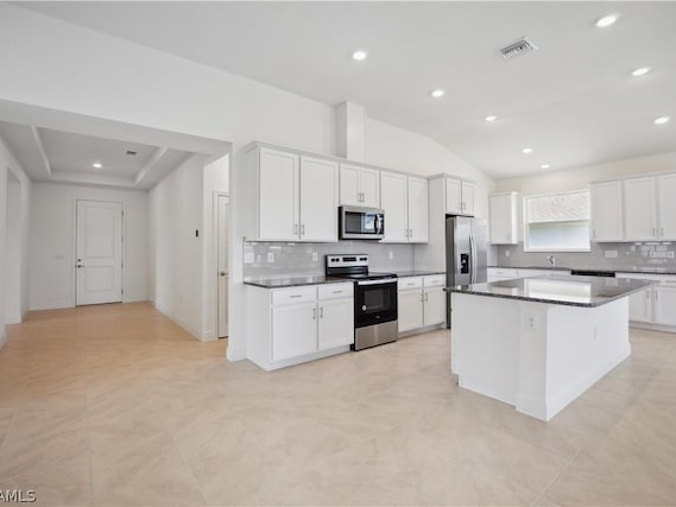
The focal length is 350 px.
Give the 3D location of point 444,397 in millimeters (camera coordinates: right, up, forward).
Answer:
(873, -1178, 2893)

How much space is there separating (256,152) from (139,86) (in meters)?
1.21

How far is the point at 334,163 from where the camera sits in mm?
4390

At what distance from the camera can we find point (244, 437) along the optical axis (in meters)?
2.28

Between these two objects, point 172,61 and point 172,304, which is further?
point 172,304

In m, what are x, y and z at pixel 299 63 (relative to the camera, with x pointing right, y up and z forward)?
(-0.40, 2.00, 3.68)

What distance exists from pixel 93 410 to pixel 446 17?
426 centimetres

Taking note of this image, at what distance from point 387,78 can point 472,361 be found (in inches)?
125

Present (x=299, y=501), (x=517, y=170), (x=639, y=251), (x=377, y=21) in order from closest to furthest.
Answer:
(x=299, y=501)
(x=377, y=21)
(x=639, y=251)
(x=517, y=170)

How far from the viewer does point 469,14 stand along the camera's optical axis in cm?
295

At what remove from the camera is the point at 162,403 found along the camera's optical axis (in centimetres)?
279

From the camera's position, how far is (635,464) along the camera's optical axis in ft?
6.59

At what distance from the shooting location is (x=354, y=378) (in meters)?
3.33

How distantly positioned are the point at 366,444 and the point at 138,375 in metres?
2.45

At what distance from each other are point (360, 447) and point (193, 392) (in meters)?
1.63

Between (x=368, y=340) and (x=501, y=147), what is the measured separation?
417 cm

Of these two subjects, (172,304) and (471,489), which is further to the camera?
(172,304)

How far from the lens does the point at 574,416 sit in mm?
2584

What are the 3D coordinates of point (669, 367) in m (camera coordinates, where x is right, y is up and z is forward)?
(3.35, -1.15, 3.61)

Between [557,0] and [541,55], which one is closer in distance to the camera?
[557,0]

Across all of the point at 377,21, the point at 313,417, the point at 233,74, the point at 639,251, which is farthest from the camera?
the point at 639,251

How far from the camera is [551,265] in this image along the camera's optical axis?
658cm

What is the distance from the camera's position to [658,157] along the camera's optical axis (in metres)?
5.57
